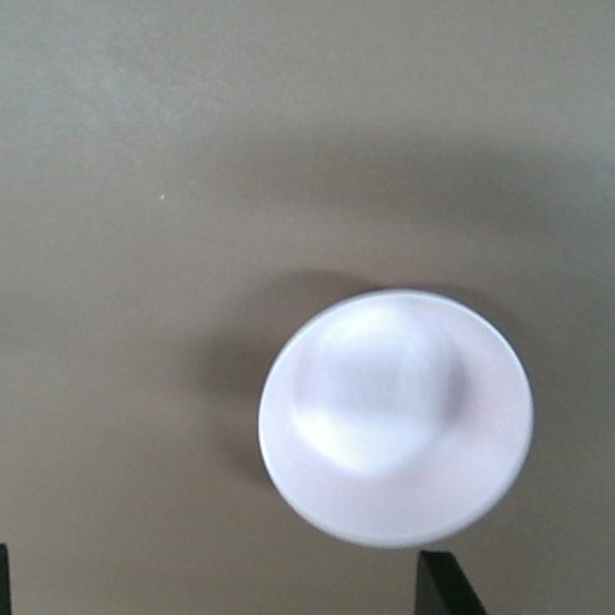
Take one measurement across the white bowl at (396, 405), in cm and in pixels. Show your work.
Physical size: about 12.3 cm
Edge pixels: (259, 418), (532, 418)
Size in pixels = 532 - 259 = 273 px
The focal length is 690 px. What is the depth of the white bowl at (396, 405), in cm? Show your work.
Depth = focal length * physical size / size in pixels = 690 * 12.3 / 273 = 31.1 cm
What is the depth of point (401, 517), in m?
0.336
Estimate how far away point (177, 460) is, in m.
0.361
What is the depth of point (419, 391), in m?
0.342
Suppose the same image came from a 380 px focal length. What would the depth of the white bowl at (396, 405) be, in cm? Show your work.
Depth = focal length * physical size / size in pixels = 380 * 12.3 / 273 = 17.1 cm
